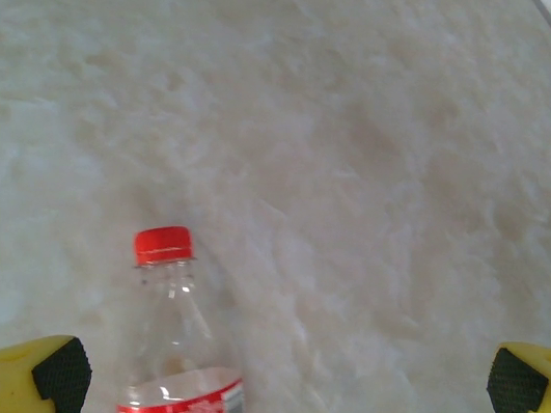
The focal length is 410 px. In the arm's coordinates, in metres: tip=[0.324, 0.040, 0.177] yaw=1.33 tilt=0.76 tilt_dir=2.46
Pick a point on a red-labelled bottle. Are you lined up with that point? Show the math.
Red-labelled bottle: at (182, 407)
Where the gripper would land, going straight down: (183, 323)
Gap right in the image ~ -0.007 m
Gap up in the image ~ -0.033 m
Image right, in the arm's axes = (cos(yaw), sin(yaw)) = (cos(1.33), sin(1.33)) = (0.238, 0.971)
Image up, in the arm's axes = (-sin(yaw), cos(yaw)) = (-0.971, 0.238)
Move = gap right * image right + gap up * image up = -0.007 * (0.238, 0.971) + (-0.033) * (-0.971, 0.238) = (0.030, -0.015) m
Goal = tip + move = (0.324, 0.040) + (0.030, -0.015) = (0.354, 0.025) m
Length of the move = sqrt(0.030**2 + (-0.015)**2) = 0.034 m
Lined up (within 0.02 m)? 0.034 >= 0.02, so no
